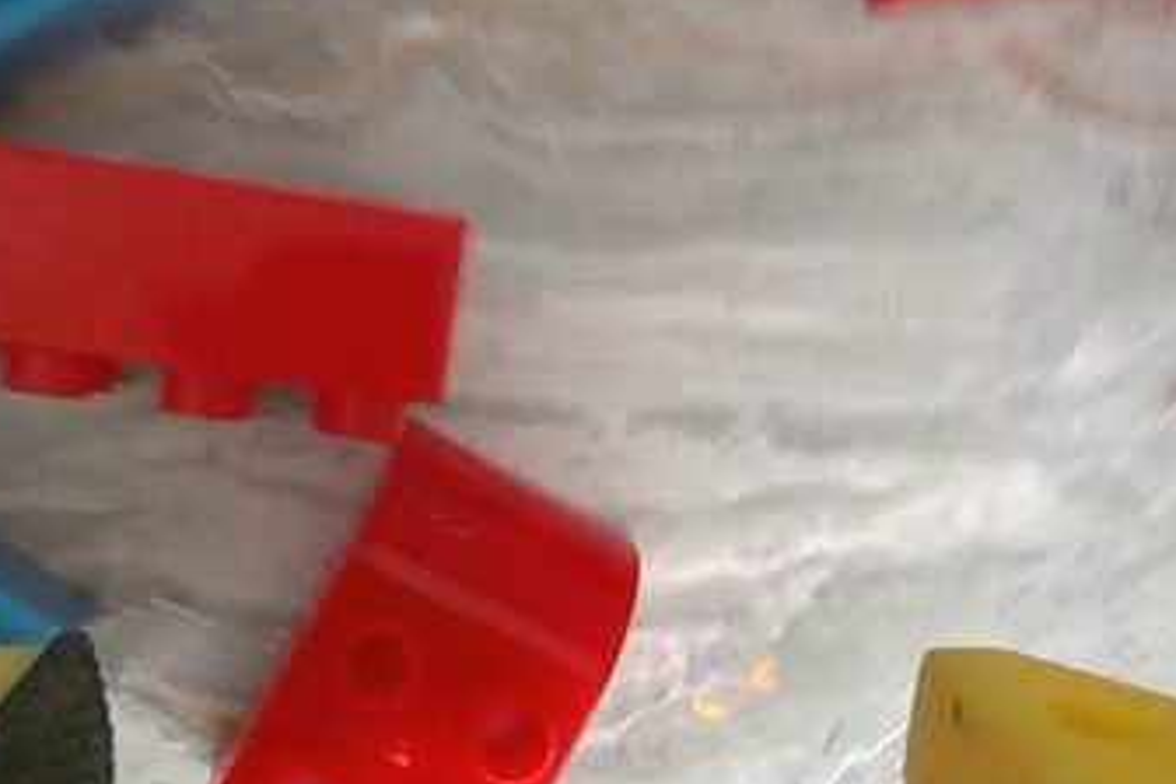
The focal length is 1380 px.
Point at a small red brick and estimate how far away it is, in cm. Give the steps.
Position in the image: (425, 733)
Opposite edges: (307, 624), (566, 763)
Apparent size = √((566 - 307)² + (763 - 624)²) = 294 px
Real size ≈ 3.1 cm
Depth = focal length · real size / apparent size = 1380 · 3.1 / 294 = 14.6 cm
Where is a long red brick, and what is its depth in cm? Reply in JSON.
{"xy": [124, 285], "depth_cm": 13.4}
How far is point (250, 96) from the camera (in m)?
0.169
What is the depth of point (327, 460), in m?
0.165
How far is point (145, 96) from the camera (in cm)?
16.7
